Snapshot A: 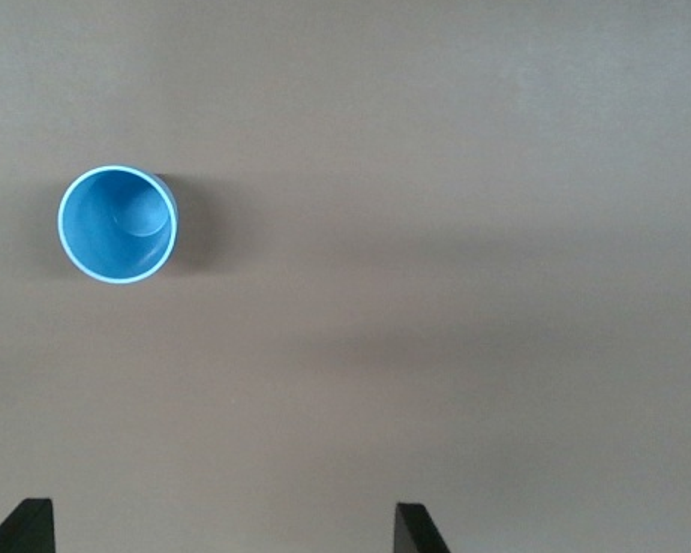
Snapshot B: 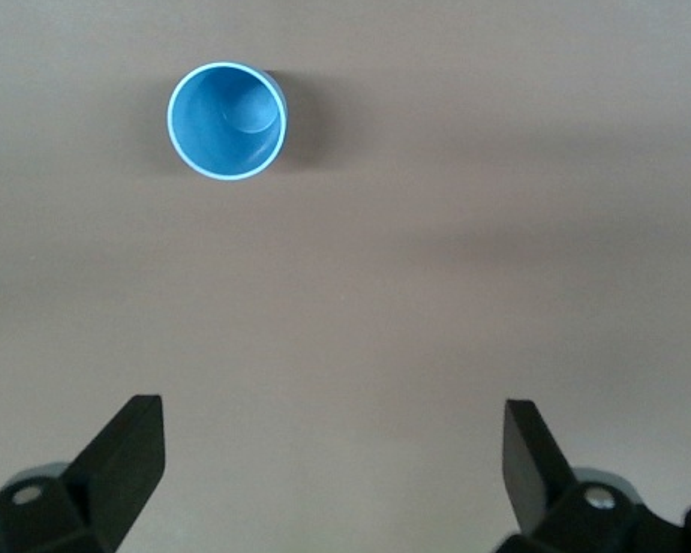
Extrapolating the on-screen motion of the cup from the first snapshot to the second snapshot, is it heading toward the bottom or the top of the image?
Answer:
The top.
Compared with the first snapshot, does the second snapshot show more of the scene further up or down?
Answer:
Down.
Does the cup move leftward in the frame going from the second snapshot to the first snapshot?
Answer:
Yes.
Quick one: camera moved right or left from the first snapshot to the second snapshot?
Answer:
Left.
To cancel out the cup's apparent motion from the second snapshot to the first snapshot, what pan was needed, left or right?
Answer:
Left.
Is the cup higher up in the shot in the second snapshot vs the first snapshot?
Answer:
Yes.
